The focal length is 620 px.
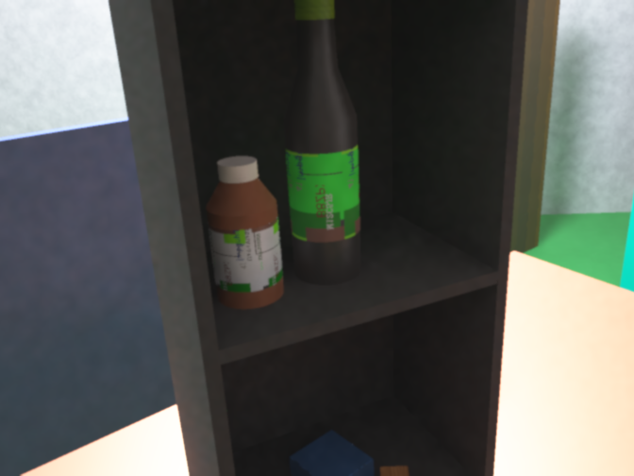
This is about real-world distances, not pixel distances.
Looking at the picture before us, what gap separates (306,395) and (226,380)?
0.341 feet

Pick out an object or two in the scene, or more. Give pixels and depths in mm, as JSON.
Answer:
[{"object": "bottle", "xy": [244, 237], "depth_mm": 474}]

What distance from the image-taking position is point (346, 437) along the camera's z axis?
71.4 cm

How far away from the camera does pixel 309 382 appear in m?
0.72

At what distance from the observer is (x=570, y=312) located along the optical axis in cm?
96.9

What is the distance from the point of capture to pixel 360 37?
60.2 cm

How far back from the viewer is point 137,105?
0.47m

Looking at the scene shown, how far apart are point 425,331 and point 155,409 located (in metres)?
0.60

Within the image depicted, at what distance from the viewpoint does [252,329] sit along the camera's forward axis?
468 millimetres

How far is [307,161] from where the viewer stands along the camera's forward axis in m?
0.49

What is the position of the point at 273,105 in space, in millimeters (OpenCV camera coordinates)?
(-42, -126, 588)

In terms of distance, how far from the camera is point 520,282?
1.07 metres

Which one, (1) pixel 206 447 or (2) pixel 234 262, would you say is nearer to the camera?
(2) pixel 234 262

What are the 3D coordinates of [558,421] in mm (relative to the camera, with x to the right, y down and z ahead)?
(292, 222, 733)

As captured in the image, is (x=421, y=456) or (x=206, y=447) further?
(x=421, y=456)

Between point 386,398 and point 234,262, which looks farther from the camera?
point 386,398

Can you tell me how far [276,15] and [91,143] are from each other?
0.44 m

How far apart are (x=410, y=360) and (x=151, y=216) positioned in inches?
13.89
